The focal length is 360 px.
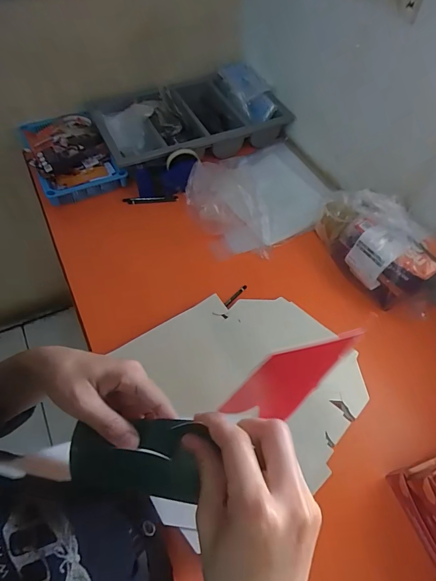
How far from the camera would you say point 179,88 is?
1095 millimetres

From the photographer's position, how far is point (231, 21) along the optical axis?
98.4 centimetres

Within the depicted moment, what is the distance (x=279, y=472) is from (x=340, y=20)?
3.406 feet

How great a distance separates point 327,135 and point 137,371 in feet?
4.267

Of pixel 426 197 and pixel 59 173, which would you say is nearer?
pixel 426 197

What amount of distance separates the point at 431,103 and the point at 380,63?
267 millimetres

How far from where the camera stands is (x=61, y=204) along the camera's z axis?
896 millimetres

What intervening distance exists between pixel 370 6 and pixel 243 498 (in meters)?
1.044

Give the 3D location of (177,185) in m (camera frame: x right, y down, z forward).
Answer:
(-0.102, -0.265, 0.914)

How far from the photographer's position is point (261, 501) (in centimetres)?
18.6

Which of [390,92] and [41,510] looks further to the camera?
[390,92]

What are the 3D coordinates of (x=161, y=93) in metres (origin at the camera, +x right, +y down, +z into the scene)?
(-0.165, -0.571, 1.046)

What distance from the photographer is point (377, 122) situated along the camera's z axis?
50.66 inches

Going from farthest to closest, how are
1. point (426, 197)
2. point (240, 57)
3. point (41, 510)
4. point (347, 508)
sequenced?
1. point (240, 57)
2. point (426, 197)
3. point (347, 508)
4. point (41, 510)

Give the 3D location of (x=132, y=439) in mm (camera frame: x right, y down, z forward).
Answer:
(-64, 112, 273)

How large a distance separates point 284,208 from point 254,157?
19.4cm

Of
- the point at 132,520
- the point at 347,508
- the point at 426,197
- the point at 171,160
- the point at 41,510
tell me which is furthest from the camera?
the point at 171,160

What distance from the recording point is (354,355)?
679 mm

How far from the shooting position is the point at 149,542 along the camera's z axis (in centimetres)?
45.2

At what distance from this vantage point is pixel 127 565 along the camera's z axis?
0.370 meters

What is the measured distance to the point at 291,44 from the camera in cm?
100.6

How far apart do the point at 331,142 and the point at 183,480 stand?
1.369 metres

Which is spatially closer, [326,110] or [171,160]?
[171,160]
